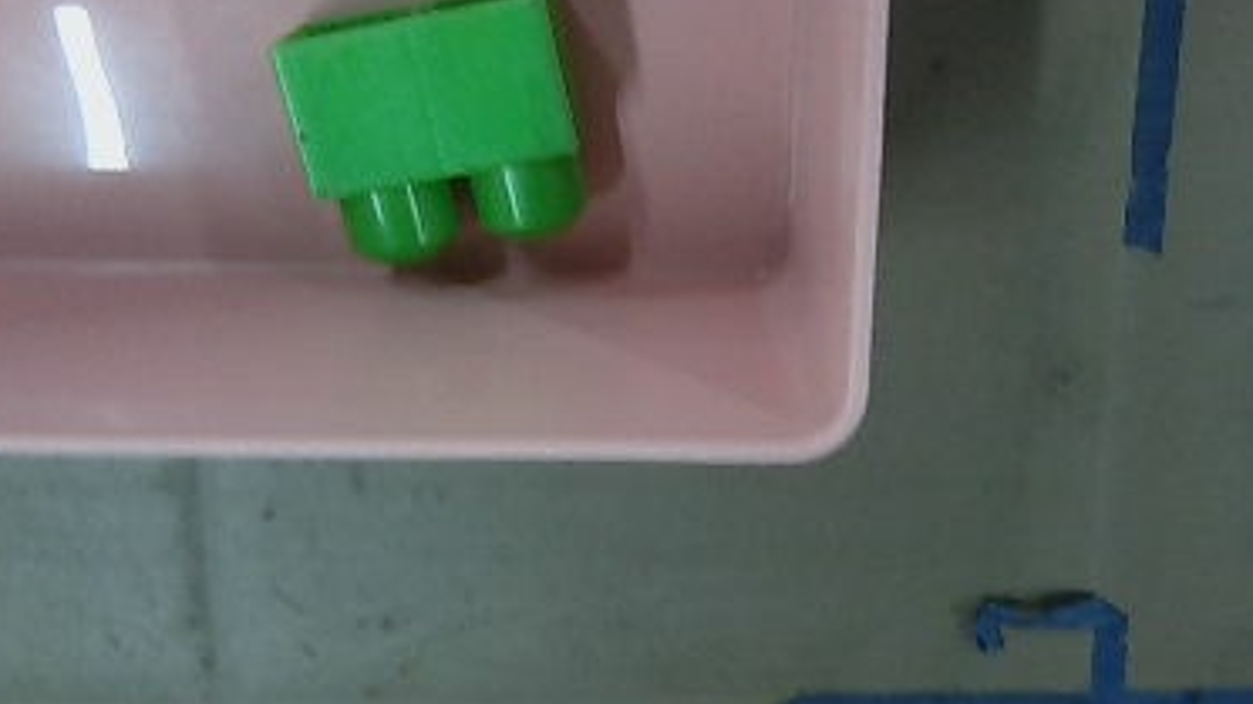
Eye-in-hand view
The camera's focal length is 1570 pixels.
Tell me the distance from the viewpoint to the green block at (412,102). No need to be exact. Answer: 36 cm
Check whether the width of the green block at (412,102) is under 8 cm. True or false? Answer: true
